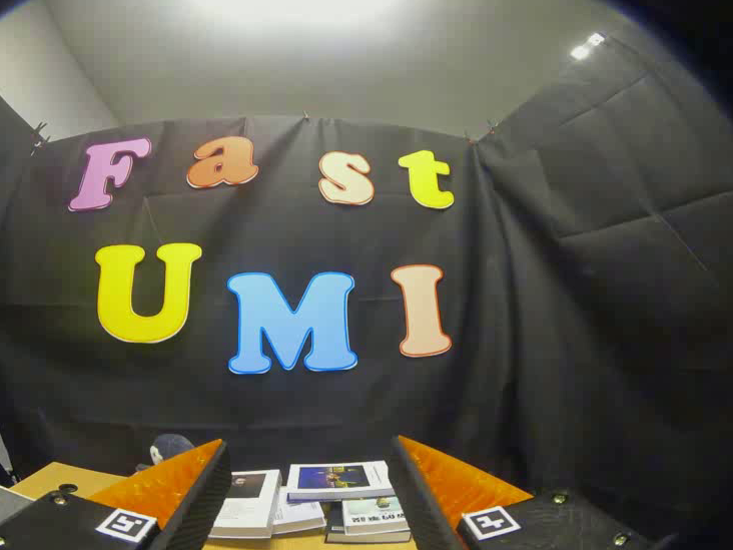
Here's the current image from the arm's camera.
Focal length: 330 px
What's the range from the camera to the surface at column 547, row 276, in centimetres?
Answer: About 85.1 centimetres
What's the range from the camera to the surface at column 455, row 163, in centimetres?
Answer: About 117.5 centimetres
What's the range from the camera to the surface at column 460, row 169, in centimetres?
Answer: About 117.0 centimetres
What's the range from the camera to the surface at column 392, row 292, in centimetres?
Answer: About 96.4 centimetres
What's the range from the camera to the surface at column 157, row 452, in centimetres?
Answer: About 47.0 centimetres
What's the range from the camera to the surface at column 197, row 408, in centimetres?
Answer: About 72.8 centimetres
